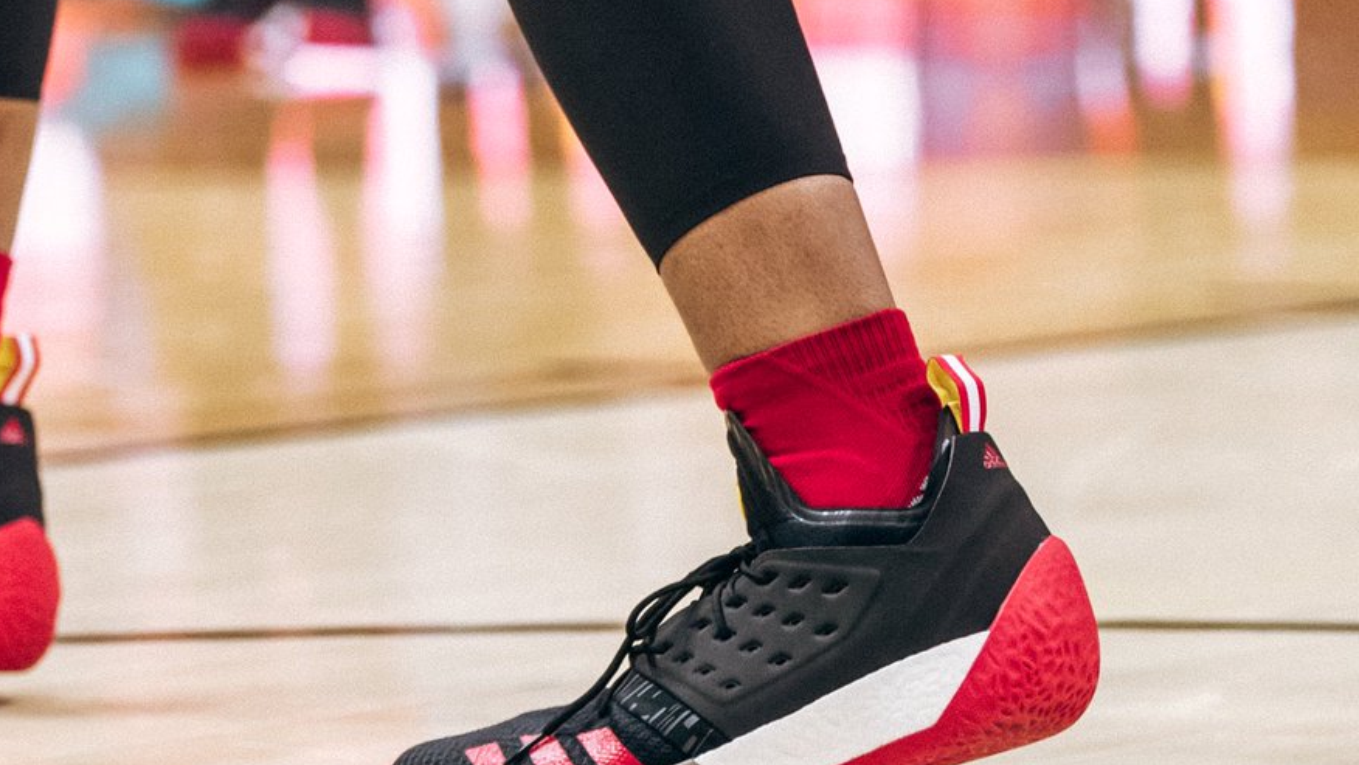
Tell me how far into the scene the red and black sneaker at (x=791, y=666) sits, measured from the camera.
About 8.1 feet.
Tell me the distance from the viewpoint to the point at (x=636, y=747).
About 8.2 feet.
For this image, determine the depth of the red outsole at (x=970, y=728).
About 8.1 feet.
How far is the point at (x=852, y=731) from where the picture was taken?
About 8.1 feet.
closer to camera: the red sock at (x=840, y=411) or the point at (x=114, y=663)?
The red sock at (x=840, y=411).
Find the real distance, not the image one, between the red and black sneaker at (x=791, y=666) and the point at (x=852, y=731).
About 0.1 feet.
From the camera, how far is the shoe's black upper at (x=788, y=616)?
About 8.2 feet.
